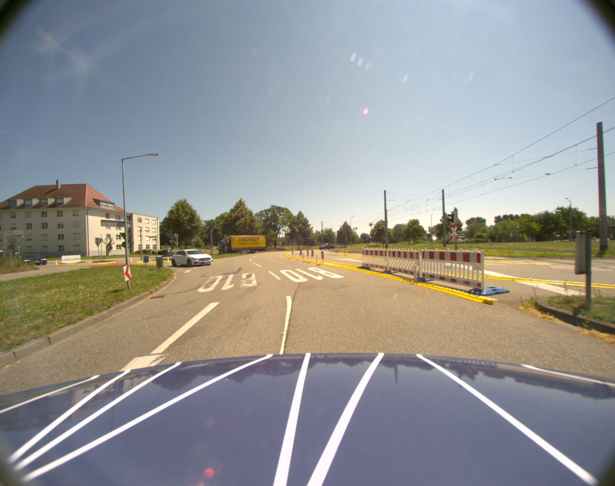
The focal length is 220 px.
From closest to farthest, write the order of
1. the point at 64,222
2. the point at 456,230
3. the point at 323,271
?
the point at 323,271 → the point at 64,222 → the point at 456,230

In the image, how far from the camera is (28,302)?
6731 millimetres

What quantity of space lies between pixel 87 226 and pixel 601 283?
75487mm

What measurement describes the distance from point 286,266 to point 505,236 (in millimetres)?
91154

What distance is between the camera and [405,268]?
11192 millimetres

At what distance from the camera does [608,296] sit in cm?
517

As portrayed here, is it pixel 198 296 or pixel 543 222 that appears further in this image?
pixel 543 222

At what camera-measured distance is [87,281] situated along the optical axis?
11409 millimetres

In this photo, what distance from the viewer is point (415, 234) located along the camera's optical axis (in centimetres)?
7130

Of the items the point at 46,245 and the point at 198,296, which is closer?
the point at 198,296

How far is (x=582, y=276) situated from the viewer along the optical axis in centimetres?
747

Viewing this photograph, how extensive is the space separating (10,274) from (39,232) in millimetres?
55506

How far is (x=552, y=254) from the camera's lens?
1432 cm

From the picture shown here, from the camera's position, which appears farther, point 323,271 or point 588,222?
point 588,222

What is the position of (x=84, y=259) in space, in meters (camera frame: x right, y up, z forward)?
(-31.22, -1.92, 30.12)

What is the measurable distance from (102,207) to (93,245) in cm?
919

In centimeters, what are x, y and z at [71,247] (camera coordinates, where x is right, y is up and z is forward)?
(-5677, -42, 5157)

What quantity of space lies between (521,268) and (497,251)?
10.1 m

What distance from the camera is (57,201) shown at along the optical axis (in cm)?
5137

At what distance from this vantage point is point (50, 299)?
292 inches

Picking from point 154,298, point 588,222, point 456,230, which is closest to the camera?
point 154,298

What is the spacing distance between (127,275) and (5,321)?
7651 mm

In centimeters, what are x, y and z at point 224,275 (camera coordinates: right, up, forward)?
(-463, -166, 1185)
